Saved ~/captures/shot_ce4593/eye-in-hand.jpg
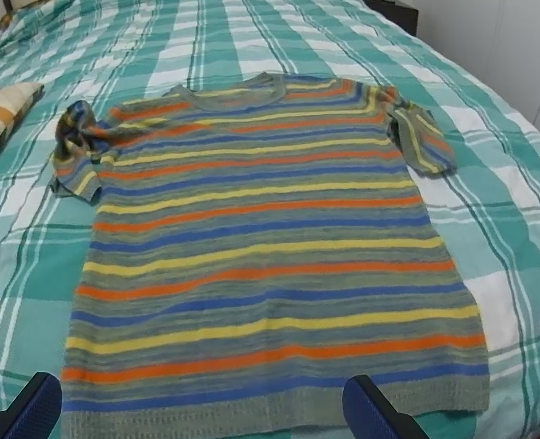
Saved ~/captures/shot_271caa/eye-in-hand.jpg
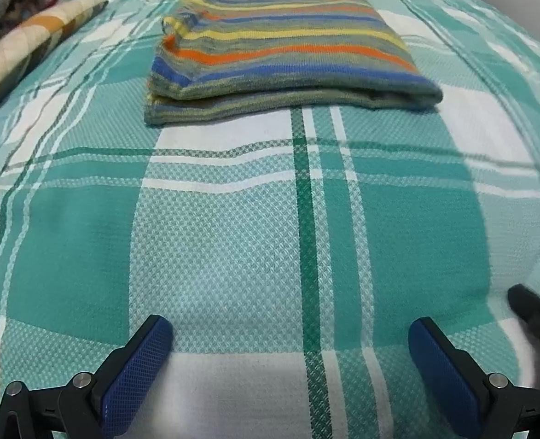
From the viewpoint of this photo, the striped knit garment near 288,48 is 15.7 cm away.
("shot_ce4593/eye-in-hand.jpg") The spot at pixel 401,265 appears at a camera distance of 30.9 cm.
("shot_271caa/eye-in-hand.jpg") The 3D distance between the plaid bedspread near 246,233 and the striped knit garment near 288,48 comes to 12.5 cm.
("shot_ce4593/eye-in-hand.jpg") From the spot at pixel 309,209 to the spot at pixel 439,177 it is 21.0 cm.
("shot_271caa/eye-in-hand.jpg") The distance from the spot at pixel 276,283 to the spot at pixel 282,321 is 1.4 cm.
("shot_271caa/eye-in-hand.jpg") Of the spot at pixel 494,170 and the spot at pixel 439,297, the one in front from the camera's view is the spot at pixel 439,297.
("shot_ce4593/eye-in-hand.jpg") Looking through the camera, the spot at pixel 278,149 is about 42.2 cm away.
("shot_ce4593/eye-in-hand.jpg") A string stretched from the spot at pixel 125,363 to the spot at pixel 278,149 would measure 30.5 cm.
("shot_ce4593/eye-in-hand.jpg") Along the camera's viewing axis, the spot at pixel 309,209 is 35.1 cm out.
